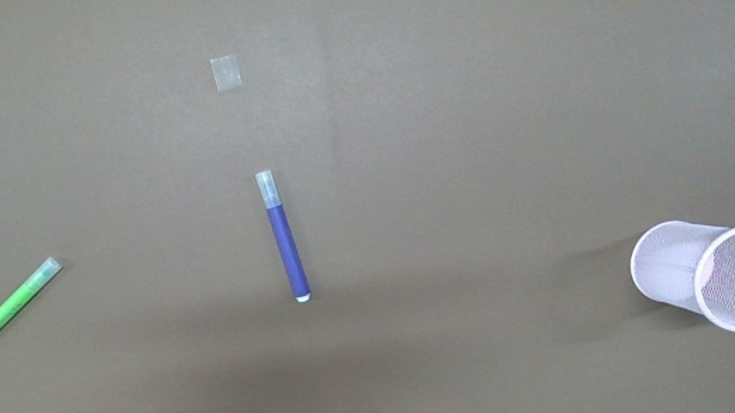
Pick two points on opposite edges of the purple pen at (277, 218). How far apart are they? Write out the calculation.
Physical span ≈ 13.2 cm
Edges: (262, 171), (304, 301)
Span in pixels = √((304 - 262)² + (301 - 171)²) = 137 px
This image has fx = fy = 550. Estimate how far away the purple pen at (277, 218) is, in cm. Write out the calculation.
Distance from the camera = focal length × physical span / span in pixels = 550 × 13.2 / 137 = 53.0 cm
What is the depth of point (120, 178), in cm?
53.0
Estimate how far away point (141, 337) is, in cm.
55.0
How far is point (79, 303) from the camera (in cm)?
54.7
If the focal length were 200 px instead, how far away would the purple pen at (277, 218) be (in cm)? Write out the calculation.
Distance from the camera = focal length × physical span / span in pixels = 200 × 13.2 / 137 = 19.3 cm
